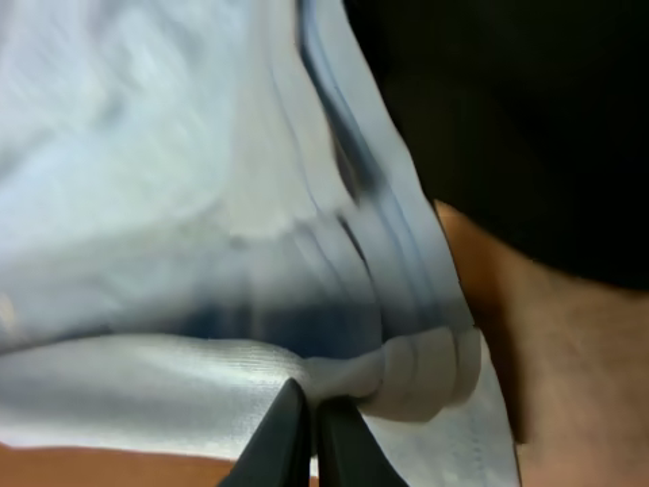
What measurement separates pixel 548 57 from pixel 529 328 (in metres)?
0.070

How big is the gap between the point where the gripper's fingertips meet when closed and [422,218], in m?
0.062

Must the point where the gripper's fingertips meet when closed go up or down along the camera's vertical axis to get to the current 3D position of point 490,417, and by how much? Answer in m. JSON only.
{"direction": "down", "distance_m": 0.020}

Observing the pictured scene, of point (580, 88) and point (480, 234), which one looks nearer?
point (580, 88)

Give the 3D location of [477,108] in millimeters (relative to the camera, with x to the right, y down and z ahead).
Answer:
(39, -34, 112)

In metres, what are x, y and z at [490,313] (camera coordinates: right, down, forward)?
(0.048, 0.020, 0.128)

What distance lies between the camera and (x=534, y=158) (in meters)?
0.110

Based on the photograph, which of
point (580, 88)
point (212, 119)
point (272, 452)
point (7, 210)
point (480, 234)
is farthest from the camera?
point (7, 210)

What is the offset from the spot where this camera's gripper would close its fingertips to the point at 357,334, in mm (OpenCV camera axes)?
(14, -4, 54)

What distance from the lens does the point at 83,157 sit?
7.02 inches

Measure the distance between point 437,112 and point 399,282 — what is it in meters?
0.051

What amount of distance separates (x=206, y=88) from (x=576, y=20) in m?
0.104

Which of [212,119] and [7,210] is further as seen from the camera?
[7,210]

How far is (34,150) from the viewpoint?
7.41 inches

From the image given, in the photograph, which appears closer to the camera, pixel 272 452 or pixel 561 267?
pixel 272 452

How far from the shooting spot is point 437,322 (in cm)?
13.6

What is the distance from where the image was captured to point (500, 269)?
122mm

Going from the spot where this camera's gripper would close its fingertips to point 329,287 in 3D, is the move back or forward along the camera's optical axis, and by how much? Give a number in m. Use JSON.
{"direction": "forward", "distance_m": 0.055}

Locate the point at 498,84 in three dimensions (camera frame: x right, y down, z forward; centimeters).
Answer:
(4.2, -3.9, 10.8)

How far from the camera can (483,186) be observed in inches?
4.62

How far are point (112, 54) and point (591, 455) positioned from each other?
200 mm

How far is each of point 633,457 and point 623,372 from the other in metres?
0.028

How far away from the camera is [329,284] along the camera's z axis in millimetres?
149

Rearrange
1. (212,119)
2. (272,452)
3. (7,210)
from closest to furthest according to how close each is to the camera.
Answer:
1. (272,452)
2. (212,119)
3. (7,210)

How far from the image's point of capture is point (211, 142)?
14.9cm

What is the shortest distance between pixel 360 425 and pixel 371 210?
0.248ft

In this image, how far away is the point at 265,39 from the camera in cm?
12.6
